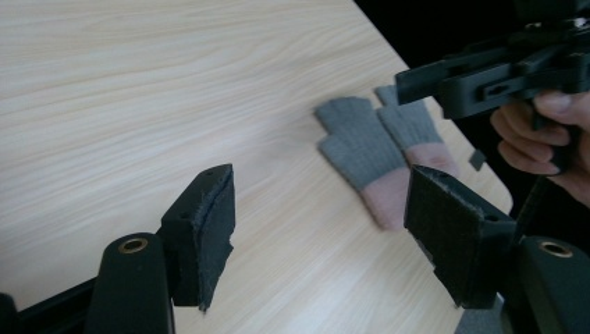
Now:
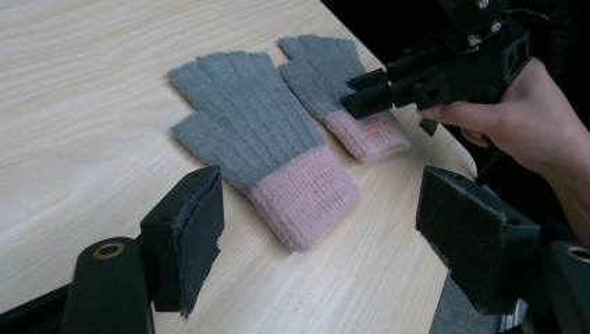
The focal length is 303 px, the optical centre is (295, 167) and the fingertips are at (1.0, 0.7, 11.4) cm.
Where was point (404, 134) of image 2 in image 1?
[456, 169]
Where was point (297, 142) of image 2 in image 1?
[389, 162]
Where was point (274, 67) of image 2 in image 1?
[373, 109]
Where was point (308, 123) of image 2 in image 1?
[395, 150]
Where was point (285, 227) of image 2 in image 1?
[384, 214]
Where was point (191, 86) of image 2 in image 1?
[327, 118]
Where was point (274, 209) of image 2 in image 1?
[378, 202]
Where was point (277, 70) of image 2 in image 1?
[375, 111]
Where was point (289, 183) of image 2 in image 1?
[386, 187]
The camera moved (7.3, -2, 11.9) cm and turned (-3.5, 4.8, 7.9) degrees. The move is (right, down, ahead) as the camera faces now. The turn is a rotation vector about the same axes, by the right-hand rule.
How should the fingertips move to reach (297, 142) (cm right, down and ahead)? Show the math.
Match in image 1: (389, 162)
Lens distortion: small
Corrected for the turn = (389, 162) rotated by (3.5, -4.8, -7.9) degrees = (359, 133)
Parallax in x = 359 - 297 = 62 px
Pixels from centre = 359 - 295 = 64 px
Depth = (focal length * move right - pixels from centre * move ahead) / parallax = (303 * 7.3 - 64 * 11.9) / 62 = (2211.9 - 761.6) / 62 = 1450.3 / 62 = 23.4 cm
Right of the camera = (x - centre x) * depth / focal length = (297 - 295) * 23.4 / 303 = 0.2 cm
Down from the camera = (y - centre y) * depth / focal length = (142 - 167) * 23.4 / 303 = -1.9 cm
From the fingertips = (right, down, depth) - fingertips = (0.2, -1.9, 23.4) - (1.0, 0.7, 11.4) = (-0.8, -2.6, 12.0) cm
Between the fingers? no
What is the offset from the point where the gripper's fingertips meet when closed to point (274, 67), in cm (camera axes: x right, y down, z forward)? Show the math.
Match in image 1: (373, 109)
Lens distortion: small
Corrected for the turn = (373, 109) rotated by (3.5, -4.8, -7.9) degrees = (338, 82)
Parallax in x = 338 - 274 = 64 px
Pixels from centre = 338 - 295 = 43 px
Depth = (focal length * move right - pixels from centre * move ahead) / parallax = (303 * 7.3 - 43 * 11.9) / 64 = (2211.9 - 511.7) / 64 = 1700.2 / 64 = 26.6 cm
Right of the camera = (x - centre x) * depth / focal length = (274 - 295) * 26.6 / 303 = -1.8 cm
Down from the camera = (y - centre y) * depth / focal length = (67 - 167) * 26.6 / 303 = -8.8 cm
From the fingertips = (right, down, depth) - fingertips = (-1.8, -8.8, 26.6) - (1.0, 0.7, 11.4) = (-2.8, -9.5, 15.2) cm
Between the fingers? no
